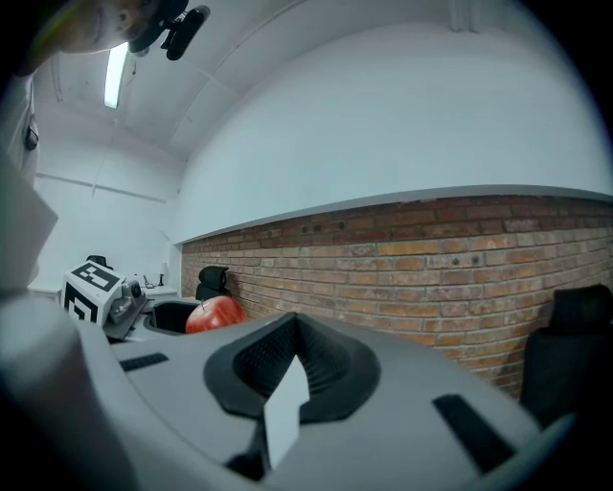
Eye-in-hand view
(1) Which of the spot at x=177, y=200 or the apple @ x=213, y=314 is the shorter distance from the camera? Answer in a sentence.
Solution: From the camera's viewpoint, the closer of the spot at x=177, y=200 and the apple @ x=213, y=314 is the apple @ x=213, y=314.
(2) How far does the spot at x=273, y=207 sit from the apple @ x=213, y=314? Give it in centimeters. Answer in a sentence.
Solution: The apple @ x=213, y=314 and the spot at x=273, y=207 sit about 55.5 centimeters from each other.
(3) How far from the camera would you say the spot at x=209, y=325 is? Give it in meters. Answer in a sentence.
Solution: The spot at x=209, y=325 lies at roughly 0.124 meters from the camera.
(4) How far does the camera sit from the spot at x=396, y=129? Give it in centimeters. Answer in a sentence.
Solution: Relative to the camera, the spot at x=396, y=129 sits at a depth of 38.5 centimeters.
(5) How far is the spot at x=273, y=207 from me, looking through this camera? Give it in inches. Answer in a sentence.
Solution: In this image, the depth of the spot at x=273, y=207 is roughly 24.9 inches.
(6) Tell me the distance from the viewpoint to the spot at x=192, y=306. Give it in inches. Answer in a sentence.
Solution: Along the camera's viewing axis, the spot at x=192, y=306 is 6.6 inches out.
